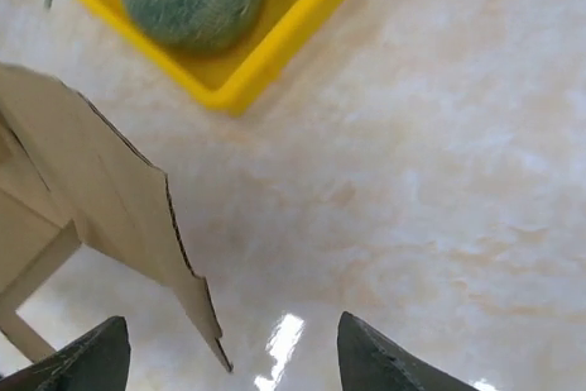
**Question:** To centre the melon at (193, 0) in the next shot, should the wrist yaw right or left?
**Answer:** Left

**Question:** Would turning the camera right swing it away from or toward the melon at (193, 0)?
**Answer:** Away from

